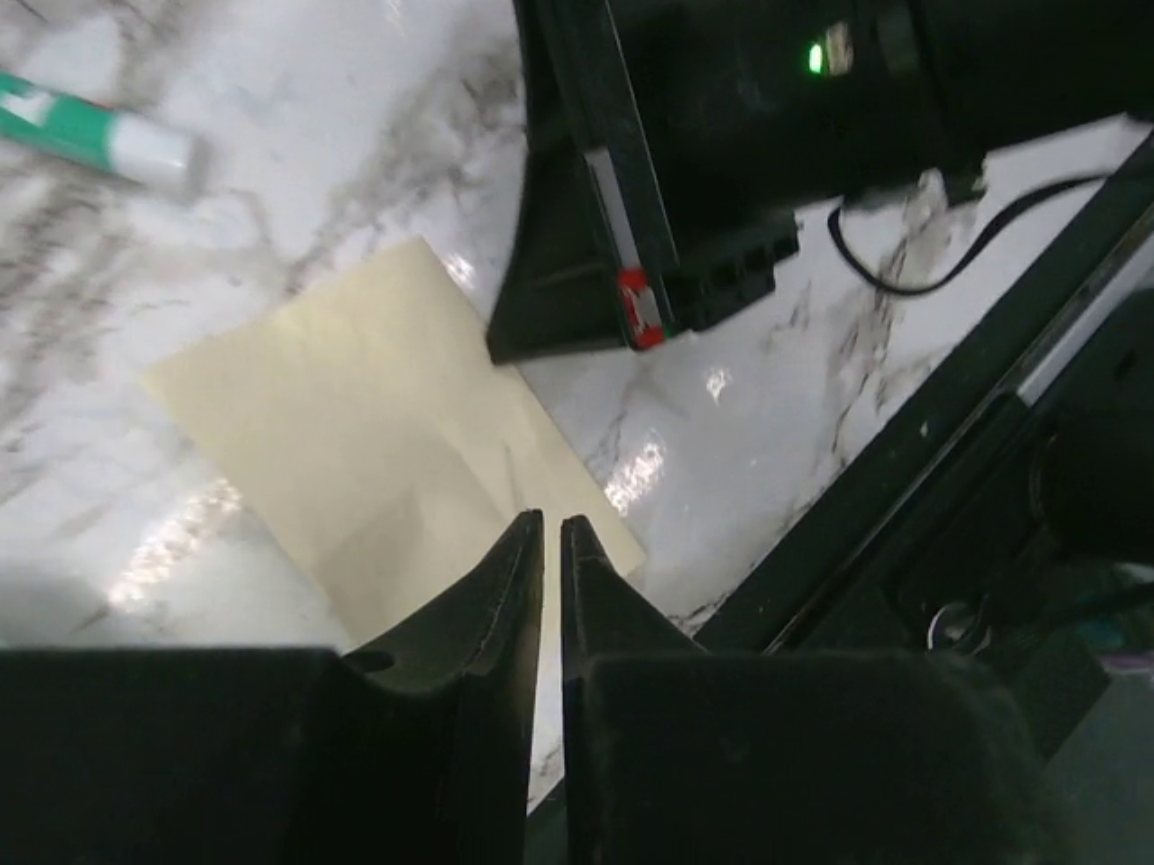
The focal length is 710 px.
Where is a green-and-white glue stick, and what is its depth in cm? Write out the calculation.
Pixel: (62, 125)
Edge pixels: (86, 163), (105, 109)
Size in the image = √((105 − 86)² + (163 − 109)²) = 57 px
Real size ≈ 1.8 cm
Depth = focal length × real size / size in the image = 710 × 1.8 / 57 = 22.4 cm
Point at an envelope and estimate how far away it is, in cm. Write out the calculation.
Pixel: (357, 415)
Edge pixels: (289, 554), (526, 388)
Size in the image = √((526 − 289)² + (554 − 388)²) = 289 px
Real size ≈ 10.1 cm
Depth = focal length × real size / size in the image = 710 × 10.1 / 289 = 24.8 cm
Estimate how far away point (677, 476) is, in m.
0.274
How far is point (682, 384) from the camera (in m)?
0.275
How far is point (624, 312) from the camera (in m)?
0.177
